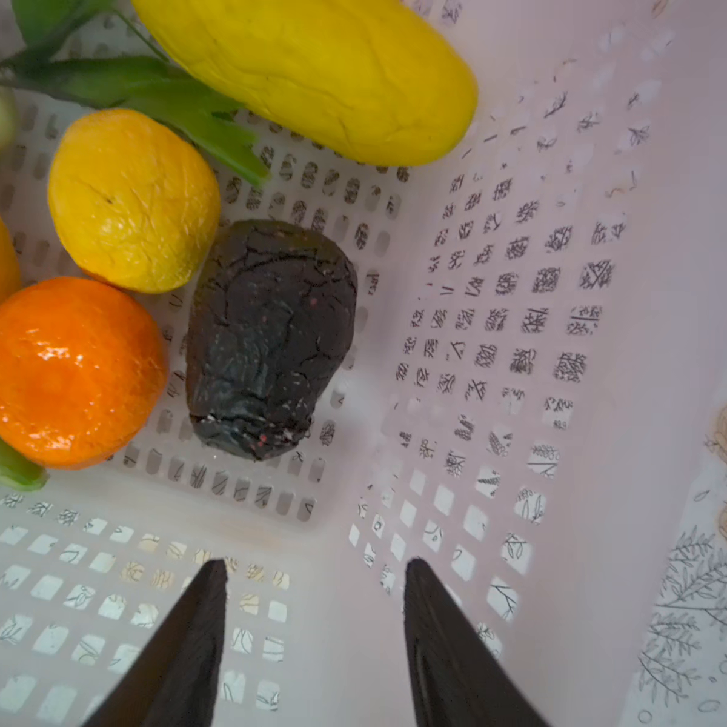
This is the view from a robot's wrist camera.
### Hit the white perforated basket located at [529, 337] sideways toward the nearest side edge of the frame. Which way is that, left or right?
right

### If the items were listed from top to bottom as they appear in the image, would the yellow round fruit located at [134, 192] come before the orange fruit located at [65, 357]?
yes

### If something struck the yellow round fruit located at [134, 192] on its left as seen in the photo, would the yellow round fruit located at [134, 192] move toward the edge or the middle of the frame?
the middle

